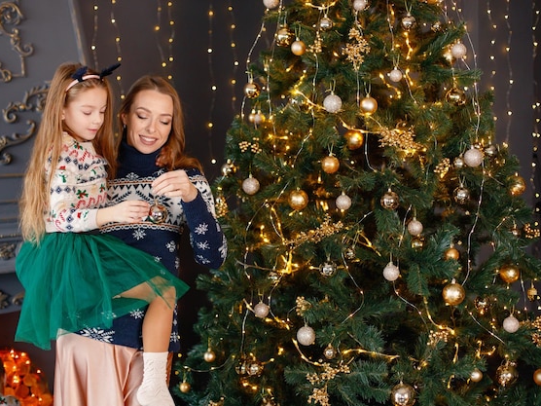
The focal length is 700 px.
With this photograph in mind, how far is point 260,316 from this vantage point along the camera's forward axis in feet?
8.22

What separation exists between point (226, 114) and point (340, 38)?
1.13m

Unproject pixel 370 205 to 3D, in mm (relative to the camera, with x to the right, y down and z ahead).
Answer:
(358, 10, 2504)

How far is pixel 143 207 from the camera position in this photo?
6.28 ft

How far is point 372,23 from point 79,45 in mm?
1235

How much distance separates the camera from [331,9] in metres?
2.50

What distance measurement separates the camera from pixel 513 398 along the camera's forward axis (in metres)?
2.60

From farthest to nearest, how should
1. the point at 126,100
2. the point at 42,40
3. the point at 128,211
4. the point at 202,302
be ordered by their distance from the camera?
the point at 202,302, the point at 42,40, the point at 126,100, the point at 128,211

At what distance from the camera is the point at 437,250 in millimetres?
2302

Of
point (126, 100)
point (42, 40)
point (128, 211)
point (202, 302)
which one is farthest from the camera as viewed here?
point (202, 302)

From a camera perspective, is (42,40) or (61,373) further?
(42,40)

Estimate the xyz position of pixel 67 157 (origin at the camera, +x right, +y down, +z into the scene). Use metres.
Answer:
(-0.58, -0.13, 1.99)

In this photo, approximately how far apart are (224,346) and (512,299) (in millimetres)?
1097

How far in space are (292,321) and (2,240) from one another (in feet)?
3.94

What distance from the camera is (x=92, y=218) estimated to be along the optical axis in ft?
6.26

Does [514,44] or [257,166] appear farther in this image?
[514,44]

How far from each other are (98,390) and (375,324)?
1008mm

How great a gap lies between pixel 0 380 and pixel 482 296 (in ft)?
6.04

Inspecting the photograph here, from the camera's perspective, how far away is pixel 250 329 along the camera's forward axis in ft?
8.62

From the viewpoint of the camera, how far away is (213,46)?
11.1 feet

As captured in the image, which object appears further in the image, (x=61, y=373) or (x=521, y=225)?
(x=521, y=225)

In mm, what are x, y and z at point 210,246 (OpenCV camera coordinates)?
(-183, 134, 2123)

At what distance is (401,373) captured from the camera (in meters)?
2.33
